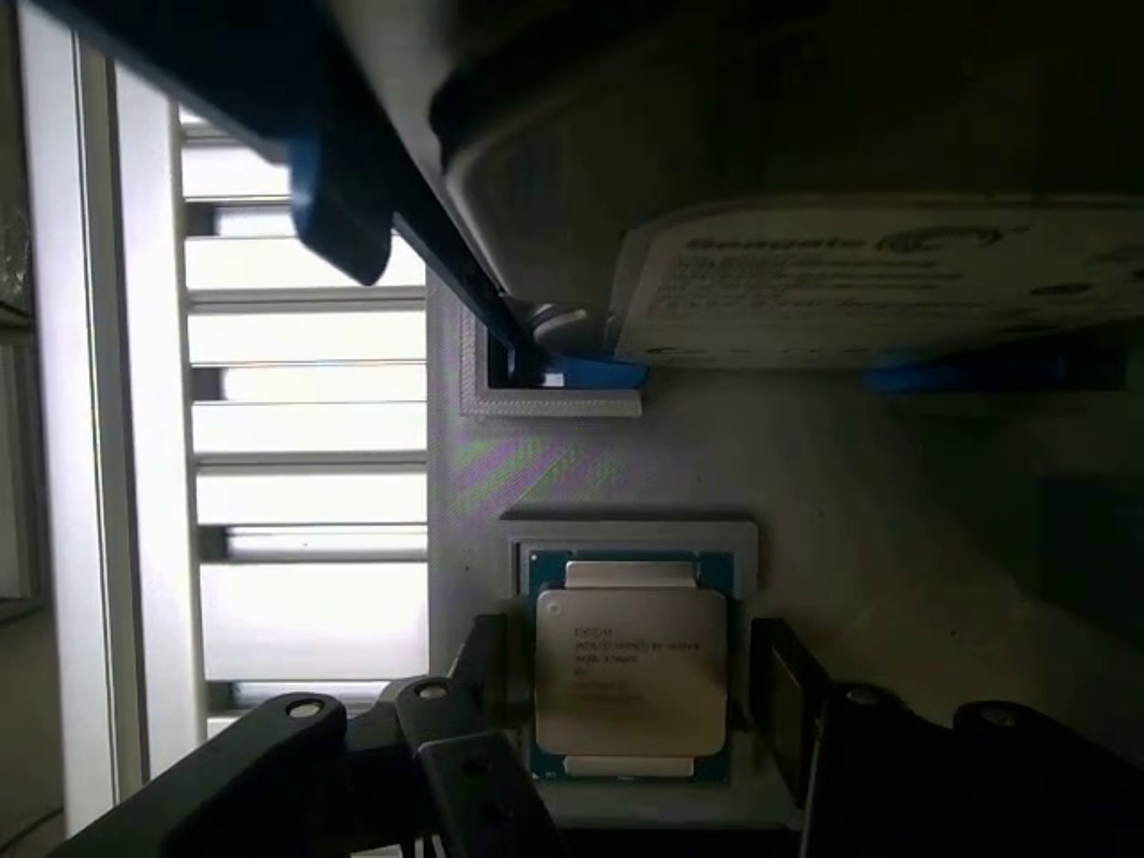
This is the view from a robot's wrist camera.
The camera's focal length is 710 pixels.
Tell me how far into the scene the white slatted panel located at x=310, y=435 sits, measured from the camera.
approximately 17.4 centimetres
